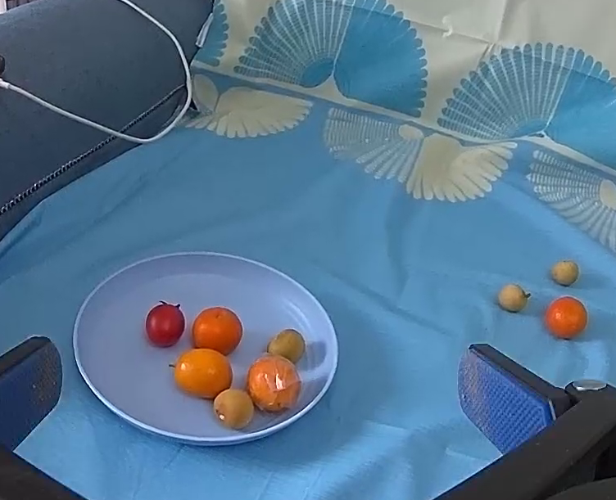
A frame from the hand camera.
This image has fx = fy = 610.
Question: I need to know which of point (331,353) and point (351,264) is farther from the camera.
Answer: Point (351,264).

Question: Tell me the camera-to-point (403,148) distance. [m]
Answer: Roughly 0.749 m.

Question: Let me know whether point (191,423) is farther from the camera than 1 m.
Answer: No.

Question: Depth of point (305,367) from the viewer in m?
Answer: Roughly 0.452 m.

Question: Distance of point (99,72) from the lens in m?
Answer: Roughly 0.612 m.

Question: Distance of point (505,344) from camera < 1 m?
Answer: Yes.

